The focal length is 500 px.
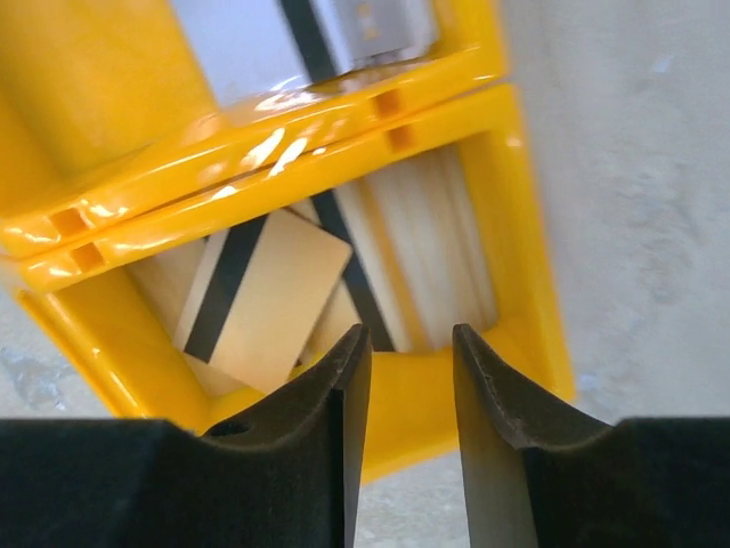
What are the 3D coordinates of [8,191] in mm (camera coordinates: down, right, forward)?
(-27, -115, 172)

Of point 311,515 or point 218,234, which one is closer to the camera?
point 311,515

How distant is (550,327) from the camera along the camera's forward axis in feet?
0.55

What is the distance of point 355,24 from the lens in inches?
7.02

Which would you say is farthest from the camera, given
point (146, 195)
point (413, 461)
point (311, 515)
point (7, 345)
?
point (7, 345)

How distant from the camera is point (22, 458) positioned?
1.37 inches

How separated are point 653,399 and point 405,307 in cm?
19.2

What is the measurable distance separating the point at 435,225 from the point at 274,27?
0.09m

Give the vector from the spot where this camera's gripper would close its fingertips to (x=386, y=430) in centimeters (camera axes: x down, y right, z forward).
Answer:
(4.3, -0.6, 4.2)

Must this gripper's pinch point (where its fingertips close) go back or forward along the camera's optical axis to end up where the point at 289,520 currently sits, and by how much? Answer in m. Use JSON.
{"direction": "back", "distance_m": 0.089}

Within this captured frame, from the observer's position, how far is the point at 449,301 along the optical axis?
0.21 m

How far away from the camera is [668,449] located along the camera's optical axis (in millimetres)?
31

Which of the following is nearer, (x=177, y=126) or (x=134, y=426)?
(x=134, y=426)

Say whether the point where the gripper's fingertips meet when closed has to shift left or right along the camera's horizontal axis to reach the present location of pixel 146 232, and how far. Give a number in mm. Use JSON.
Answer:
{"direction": "left", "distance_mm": 71}

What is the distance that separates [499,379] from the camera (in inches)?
3.75

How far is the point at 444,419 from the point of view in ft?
0.61

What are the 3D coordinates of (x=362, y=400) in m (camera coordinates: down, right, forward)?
(0.031, 0.000, 0.121)

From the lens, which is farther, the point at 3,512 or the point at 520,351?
the point at 520,351

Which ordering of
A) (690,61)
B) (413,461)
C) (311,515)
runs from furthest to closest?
(690,61)
(413,461)
(311,515)

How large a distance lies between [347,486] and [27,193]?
0.508 feet

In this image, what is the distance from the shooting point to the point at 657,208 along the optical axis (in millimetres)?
239

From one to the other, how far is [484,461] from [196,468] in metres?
0.05

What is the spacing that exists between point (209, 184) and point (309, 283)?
8.7cm

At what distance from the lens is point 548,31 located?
0.661 feet

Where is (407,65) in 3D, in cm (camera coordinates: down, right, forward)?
(-6.1, 1.3, 14.5)

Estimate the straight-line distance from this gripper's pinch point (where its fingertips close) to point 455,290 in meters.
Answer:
0.06

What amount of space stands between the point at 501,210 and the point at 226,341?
14.1 cm
